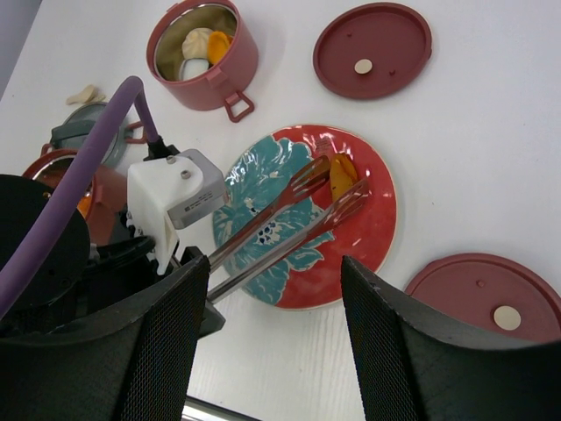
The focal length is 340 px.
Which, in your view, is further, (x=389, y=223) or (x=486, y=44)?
(x=486, y=44)

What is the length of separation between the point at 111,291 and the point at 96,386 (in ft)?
0.567

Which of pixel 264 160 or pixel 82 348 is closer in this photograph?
pixel 82 348

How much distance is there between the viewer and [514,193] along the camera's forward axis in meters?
0.342

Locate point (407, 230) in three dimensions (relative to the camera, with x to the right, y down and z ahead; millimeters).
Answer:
(135, 18, 365)

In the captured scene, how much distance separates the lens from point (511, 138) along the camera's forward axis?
35.7 cm

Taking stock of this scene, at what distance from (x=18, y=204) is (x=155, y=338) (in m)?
0.097

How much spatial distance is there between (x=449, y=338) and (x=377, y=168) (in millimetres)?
320

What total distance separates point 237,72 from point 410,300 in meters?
0.430

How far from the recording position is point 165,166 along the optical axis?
20.7 cm

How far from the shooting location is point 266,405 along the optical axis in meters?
0.361

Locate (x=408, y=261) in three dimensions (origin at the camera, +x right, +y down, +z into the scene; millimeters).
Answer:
(133, 50, 356)

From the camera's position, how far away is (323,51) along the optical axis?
18.01 inches

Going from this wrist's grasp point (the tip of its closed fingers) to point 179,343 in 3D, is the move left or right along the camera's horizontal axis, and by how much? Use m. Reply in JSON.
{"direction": "left", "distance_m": 0.027}

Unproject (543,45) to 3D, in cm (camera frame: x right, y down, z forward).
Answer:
(28.8, -18.5, 37.3)

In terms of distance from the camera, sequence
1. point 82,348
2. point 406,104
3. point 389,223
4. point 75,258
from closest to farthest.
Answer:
point 82,348, point 75,258, point 389,223, point 406,104

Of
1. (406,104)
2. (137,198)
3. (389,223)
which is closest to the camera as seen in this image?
(137,198)

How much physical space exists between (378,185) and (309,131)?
10.6 cm

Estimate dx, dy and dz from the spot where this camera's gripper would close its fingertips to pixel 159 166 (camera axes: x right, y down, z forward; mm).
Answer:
(-69, -49, 57)

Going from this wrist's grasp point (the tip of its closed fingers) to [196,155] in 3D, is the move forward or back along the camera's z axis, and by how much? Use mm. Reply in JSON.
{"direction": "forward", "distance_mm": 74}

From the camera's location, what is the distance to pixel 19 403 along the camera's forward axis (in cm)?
4.6

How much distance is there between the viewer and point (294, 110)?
452 millimetres

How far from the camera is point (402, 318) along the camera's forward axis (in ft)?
0.267

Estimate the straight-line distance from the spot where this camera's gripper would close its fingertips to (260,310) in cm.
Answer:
25.9

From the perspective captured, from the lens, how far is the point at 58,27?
685 mm

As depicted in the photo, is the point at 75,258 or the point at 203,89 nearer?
the point at 75,258

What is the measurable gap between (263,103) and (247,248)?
0.204 metres
